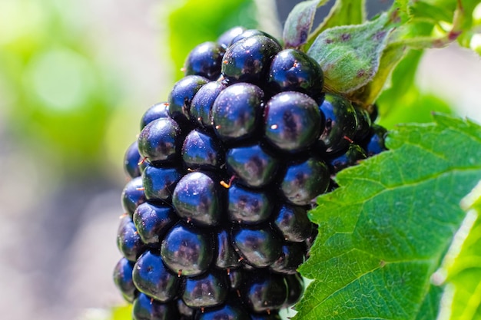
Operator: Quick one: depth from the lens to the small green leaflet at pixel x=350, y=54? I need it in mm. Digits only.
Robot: 82
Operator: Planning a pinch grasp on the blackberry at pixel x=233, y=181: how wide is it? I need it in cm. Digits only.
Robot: 1.8
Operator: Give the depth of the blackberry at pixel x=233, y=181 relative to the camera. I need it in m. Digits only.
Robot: 0.077
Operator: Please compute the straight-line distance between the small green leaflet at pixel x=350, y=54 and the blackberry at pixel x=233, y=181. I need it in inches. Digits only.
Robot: 0.7
